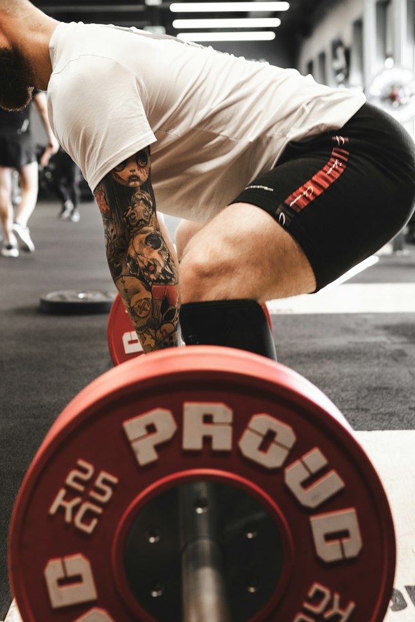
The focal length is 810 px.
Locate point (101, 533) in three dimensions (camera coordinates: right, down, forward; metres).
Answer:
(-0.10, 0.21, 0.78)

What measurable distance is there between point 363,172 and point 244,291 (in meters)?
0.27

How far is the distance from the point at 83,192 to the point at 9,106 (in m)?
14.7

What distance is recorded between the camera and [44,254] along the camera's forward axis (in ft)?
18.5

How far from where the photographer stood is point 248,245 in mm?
1100

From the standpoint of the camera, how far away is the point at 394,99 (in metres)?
5.42

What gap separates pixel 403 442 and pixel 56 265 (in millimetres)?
3631

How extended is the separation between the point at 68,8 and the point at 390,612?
11.6m

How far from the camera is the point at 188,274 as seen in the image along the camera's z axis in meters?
1.11

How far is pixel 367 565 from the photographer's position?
79cm

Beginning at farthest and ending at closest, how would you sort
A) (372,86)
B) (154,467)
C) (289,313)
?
(372,86), (289,313), (154,467)

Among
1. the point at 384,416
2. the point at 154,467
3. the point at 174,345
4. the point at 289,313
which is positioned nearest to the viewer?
the point at 154,467

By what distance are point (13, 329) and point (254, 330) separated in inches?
83.2

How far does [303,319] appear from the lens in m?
3.24

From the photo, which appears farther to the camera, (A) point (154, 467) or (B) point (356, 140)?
(B) point (356, 140)

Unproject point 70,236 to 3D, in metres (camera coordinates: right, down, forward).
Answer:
(-1.23, -0.67, 7.20)

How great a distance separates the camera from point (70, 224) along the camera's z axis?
28.7ft

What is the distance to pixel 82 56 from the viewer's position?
3.59 feet

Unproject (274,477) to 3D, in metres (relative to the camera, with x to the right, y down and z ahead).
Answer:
(0.06, 0.16, 0.78)

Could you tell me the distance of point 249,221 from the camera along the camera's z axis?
111 cm

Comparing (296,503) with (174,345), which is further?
(174,345)

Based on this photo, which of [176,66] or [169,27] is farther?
[169,27]

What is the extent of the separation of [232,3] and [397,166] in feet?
36.7
